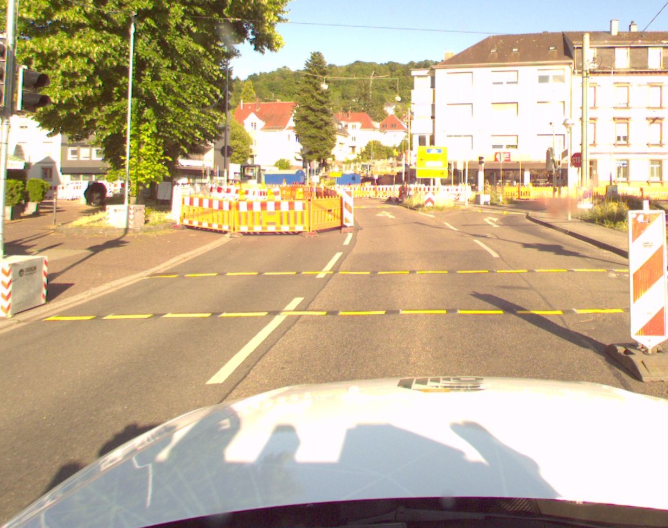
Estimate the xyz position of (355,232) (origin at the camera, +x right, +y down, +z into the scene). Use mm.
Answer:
(766, -941, 16188)

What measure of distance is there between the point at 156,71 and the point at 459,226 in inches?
423

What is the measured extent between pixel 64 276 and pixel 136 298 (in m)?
2.46

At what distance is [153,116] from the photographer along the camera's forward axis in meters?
17.5

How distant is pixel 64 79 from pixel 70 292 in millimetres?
9267

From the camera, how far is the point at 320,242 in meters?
14.1

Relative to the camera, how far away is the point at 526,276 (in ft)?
26.6

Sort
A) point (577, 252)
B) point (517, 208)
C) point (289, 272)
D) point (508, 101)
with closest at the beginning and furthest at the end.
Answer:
point (289, 272)
point (577, 252)
point (517, 208)
point (508, 101)

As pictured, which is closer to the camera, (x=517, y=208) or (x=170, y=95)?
(x=170, y=95)

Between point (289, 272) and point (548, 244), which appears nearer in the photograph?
point (289, 272)

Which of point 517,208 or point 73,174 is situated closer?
point 517,208

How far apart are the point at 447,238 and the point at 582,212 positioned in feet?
27.6

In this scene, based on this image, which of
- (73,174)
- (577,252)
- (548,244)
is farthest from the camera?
(73,174)

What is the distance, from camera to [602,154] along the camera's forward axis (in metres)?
42.6

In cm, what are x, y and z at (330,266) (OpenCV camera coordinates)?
(1, 3, 972)

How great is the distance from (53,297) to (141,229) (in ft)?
26.6

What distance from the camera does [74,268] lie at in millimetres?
10627

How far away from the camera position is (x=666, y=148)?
41.2m

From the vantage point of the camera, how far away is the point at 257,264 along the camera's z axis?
10589 millimetres

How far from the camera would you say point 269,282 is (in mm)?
8684

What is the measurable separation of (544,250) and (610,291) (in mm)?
4432

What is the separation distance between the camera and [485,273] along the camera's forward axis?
8.50 m

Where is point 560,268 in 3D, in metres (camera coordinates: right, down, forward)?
(3.97, 0.11, 8.77)
